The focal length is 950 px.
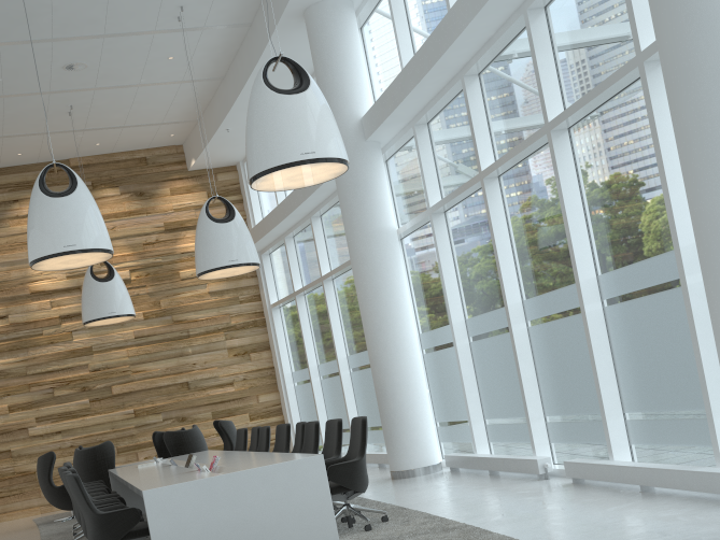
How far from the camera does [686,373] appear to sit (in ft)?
24.2

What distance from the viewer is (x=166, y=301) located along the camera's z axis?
18.8m

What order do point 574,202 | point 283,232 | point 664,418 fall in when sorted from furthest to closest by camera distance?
point 283,232 → point 574,202 → point 664,418

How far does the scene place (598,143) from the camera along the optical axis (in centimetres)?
823

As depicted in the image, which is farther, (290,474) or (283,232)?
(283,232)

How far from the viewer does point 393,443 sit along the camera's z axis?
12.0m

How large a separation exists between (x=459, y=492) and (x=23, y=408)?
11.0 metres

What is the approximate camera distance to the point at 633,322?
8.04m

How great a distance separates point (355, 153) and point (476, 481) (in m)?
4.50

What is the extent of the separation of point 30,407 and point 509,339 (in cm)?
1090

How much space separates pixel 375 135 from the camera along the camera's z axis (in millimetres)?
12198

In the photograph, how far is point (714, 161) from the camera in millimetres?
5225

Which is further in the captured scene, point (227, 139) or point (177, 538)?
point (227, 139)

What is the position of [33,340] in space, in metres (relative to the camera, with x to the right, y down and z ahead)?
(-6.25, 1.33, 17.94)

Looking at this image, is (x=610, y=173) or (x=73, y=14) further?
(x=73, y=14)

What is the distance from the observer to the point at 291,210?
15960 mm

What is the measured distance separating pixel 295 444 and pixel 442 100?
4215mm

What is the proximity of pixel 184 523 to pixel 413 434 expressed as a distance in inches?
198

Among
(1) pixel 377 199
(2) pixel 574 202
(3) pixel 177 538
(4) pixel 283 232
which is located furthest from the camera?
(4) pixel 283 232

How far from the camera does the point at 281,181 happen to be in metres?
8.31

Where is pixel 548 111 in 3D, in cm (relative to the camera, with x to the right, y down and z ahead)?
(164, -137, 869)

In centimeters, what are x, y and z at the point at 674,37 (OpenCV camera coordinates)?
(167, -123, 539)

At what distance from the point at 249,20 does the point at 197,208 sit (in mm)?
5836
